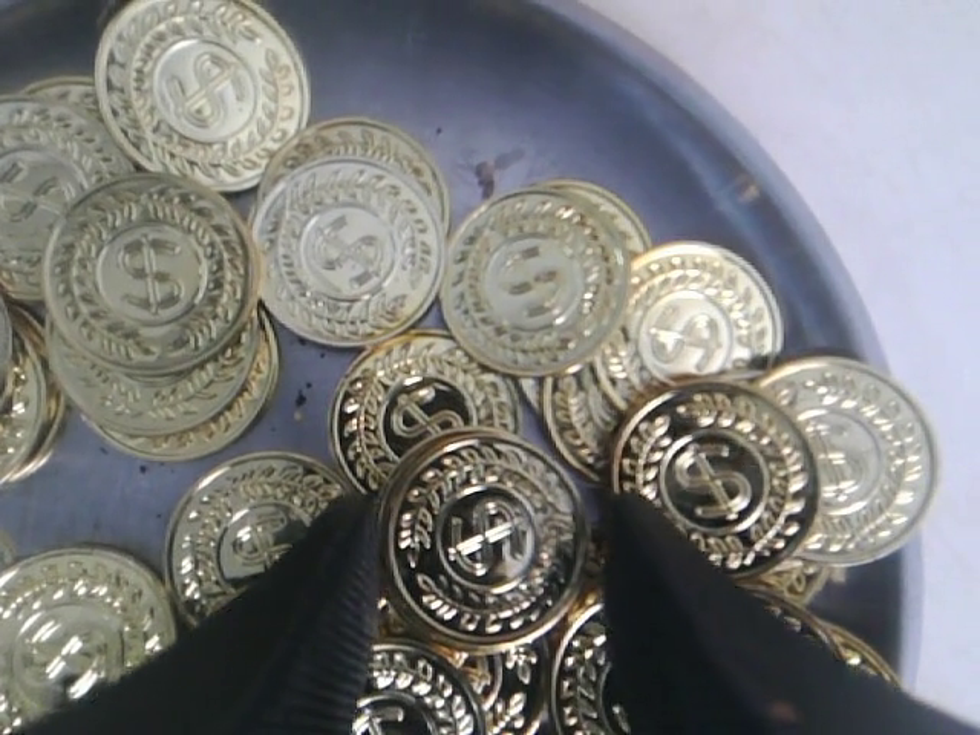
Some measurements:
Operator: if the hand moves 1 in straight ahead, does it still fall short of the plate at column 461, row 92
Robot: yes
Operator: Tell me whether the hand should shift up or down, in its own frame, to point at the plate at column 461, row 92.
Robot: up
